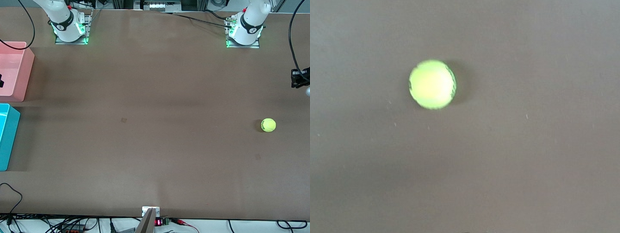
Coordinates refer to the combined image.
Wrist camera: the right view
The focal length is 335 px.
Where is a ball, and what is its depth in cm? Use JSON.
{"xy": [432, 85], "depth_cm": 47.6}
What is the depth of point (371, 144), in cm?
54.5
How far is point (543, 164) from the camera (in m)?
0.559
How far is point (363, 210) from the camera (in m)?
0.574
